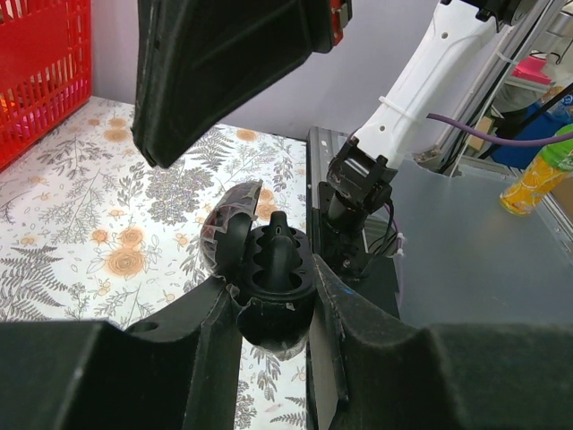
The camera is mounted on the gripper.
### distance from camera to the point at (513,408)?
2.9 cm

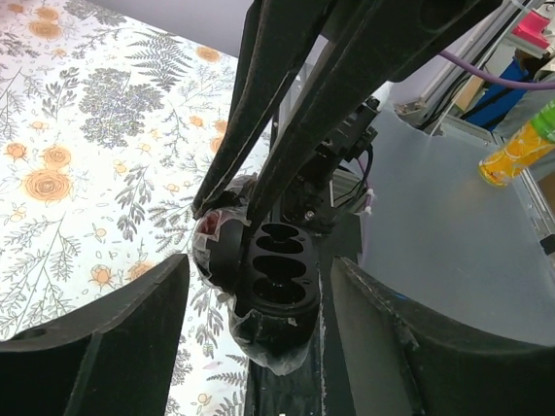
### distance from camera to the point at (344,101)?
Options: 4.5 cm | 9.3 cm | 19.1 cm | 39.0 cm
9.3 cm

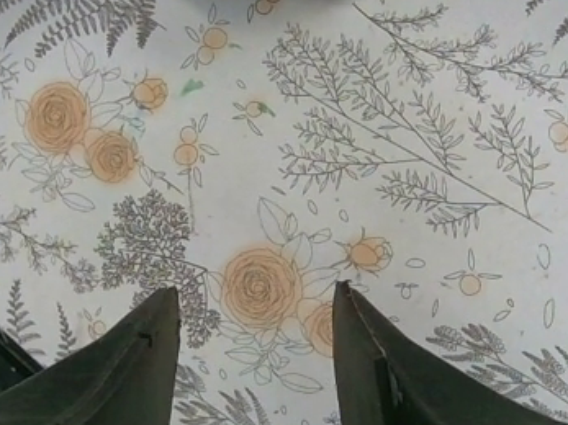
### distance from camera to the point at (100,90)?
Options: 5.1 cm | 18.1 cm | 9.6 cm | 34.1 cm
34.1 cm

